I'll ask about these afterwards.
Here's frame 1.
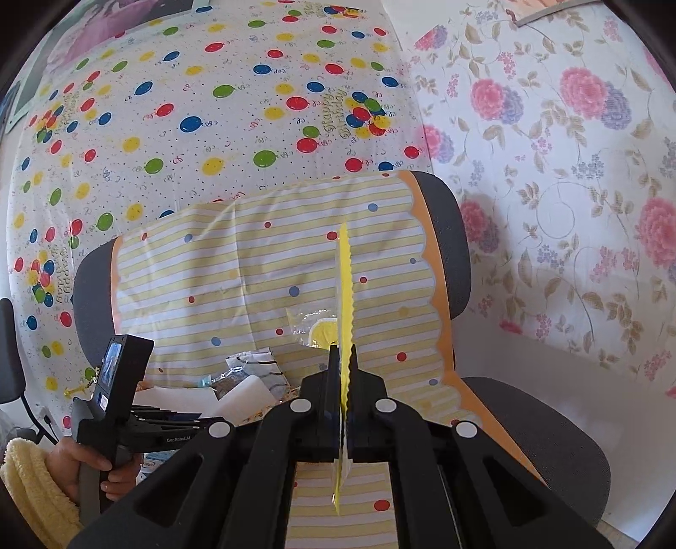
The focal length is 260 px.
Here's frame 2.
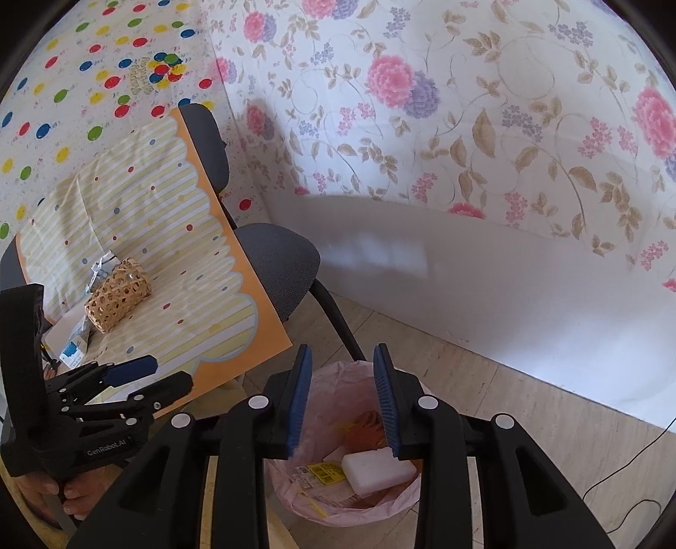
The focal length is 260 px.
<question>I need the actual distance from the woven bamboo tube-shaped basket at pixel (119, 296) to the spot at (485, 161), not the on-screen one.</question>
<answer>67.5 centimetres</answer>
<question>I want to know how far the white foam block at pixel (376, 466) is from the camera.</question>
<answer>31.3 centimetres</answer>
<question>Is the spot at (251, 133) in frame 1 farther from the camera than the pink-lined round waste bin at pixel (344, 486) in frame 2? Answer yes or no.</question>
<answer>yes</answer>
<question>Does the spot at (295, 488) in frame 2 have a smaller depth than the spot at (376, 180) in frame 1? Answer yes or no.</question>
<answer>yes</answer>
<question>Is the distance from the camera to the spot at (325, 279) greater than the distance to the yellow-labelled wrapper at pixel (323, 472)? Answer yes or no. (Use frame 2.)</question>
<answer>yes</answer>
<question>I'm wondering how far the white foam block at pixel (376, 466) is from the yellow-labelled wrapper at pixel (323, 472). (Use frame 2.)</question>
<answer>8.6 centimetres</answer>
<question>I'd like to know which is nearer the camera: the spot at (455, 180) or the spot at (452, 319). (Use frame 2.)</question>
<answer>the spot at (455, 180)</answer>
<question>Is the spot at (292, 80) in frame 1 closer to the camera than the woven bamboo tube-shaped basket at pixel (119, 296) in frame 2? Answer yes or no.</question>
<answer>no</answer>
